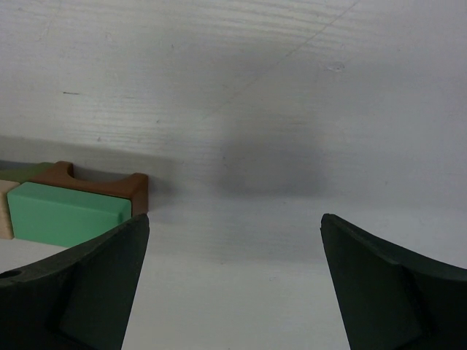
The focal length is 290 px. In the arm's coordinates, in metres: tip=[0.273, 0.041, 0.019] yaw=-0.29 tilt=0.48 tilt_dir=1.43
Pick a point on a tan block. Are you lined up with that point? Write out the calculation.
Tan block: pixel (7, 186)
Going straight down, the gripper lands at: (240, 189)
Error right in the image ≈ -0.116 m
Error up in the image ≈ 0.015 m
Image right, in the arm's axes = (cos(yaw), sin(yaw)) = (cos(-0.29), sin(-0.29)) = (0.958, -0.286)
Image up, in the arm's axes = (-sin(yaw), cos(yaw)) = (0.286, 0.958)
Move = error right × image right + error up × image up = -0.116 × (0.958, -0.286) + 0.015 × (0.286, 0.958) = (-0.107, 0.048) m
Target = tip + move = (0.273, 0.041) + (-0.107, 0.048) = (0.166, 0.089) m
Distance to move = √((-0.107)² + 0.048²) = 0.117 m
Lined up (within 0.02 m)? 0.117 ≥ 0.02, so no
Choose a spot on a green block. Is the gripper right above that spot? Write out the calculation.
Green block: pixel (49, 214)
Going straight down, the gripper lands at: (240, 189)
Error right in the image ≈ -0.094 m
Error up in the image ≈ 0.002 m
Image right, in the arm's axes = (cos(yaw), sin(yaw)) = (cos(-0.29), sin(-0.29)) = (0.958, -0.286)
Image up, in the arm's axes = (-sin(yaw), cos(yaw)) = (0.286, 0.958)
Move = error right × image right + error up × image up = -0.094 × (0.958, -0.286) + 0.002 × (0.286, 0.958) = (-0.089, 0.029) m
Target = tip + move = (0.273, 0.041) + (-0.089, 0.029) = (0.184, 0.070) m
Distance to move = √((-0.089)² + 0.029²) = 0.094 m
Lined up (within 0.02 m)? 0.094 ≥ 0.02, so no
